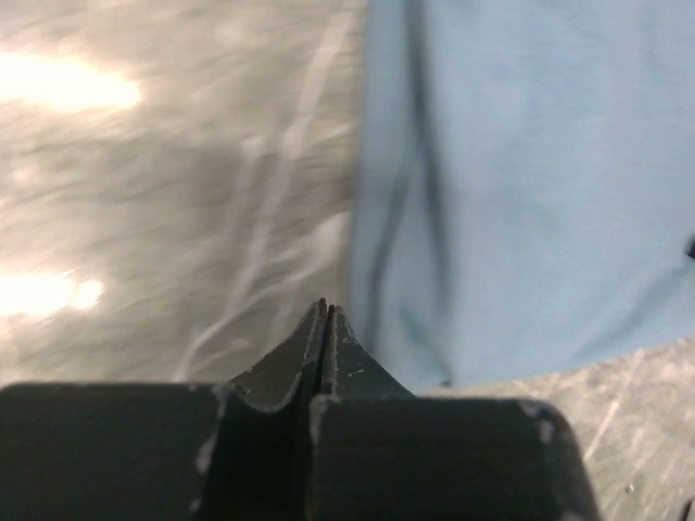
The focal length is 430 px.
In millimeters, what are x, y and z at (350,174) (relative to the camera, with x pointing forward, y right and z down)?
(168, 2, -35)

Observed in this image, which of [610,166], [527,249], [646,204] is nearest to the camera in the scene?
[527,249]

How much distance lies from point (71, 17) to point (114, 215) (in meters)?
0.057

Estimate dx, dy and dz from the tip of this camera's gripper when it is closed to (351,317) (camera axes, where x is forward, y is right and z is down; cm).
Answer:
(3.2, 0.8, 0.5)

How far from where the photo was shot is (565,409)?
0.886 ft

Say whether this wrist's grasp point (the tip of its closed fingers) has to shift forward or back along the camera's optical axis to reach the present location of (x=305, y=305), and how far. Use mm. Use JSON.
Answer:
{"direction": "forward", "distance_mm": 24}

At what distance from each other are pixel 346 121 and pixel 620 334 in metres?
0.208

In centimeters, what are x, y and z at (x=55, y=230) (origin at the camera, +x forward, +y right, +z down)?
(13.0, -9.0, -1.0)

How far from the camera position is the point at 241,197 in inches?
6.00

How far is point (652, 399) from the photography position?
316mm

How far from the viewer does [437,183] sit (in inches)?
7.01

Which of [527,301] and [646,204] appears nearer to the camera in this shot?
[527,301]

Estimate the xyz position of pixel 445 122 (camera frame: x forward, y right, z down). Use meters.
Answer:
(0.174, 0.041, -0.058)

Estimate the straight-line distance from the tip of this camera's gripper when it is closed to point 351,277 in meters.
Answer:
0.033

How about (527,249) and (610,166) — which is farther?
(610,166)

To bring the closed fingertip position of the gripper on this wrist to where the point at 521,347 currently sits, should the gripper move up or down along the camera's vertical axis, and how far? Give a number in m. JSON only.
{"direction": "down", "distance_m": 0.025}

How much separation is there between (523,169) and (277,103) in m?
0.119

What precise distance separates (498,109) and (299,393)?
0.162 m

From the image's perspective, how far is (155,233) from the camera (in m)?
0.143

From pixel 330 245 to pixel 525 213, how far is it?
0.099 metres

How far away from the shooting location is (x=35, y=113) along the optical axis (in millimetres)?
122

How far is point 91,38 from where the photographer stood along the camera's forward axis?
12.3 centimetres

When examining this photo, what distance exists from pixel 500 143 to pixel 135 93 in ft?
0.480

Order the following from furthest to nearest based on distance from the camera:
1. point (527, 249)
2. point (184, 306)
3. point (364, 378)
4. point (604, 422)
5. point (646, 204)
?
1. point (604, 422)
2. point (646, 204)
3. point (527, 249)
4. point (184, 306)
5. point (364, 378)

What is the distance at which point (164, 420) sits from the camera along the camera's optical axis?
0.104ft

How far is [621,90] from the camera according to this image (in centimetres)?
22.0

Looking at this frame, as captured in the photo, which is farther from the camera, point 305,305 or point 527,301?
point 527,301
